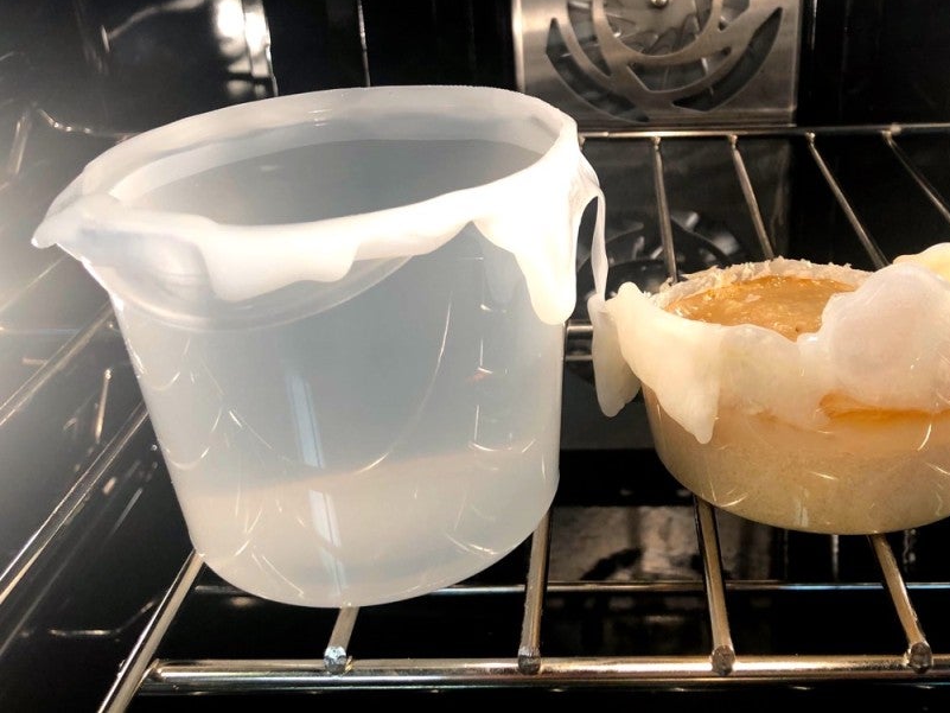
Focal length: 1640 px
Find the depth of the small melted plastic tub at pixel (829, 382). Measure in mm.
The depth is 535 millimetres.

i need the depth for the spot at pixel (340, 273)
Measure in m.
I'd say 0.476 metres.

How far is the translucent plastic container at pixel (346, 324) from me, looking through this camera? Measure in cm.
I'd say 49.7 centimetres.

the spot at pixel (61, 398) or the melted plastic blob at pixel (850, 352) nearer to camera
Should be the melted plastic blob at pixel (850, 352).

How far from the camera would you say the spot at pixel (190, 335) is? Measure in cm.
It's about 49.8 centimetres away.

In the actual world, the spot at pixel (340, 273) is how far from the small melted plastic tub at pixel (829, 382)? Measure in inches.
Around 6.5 inches, point to point.

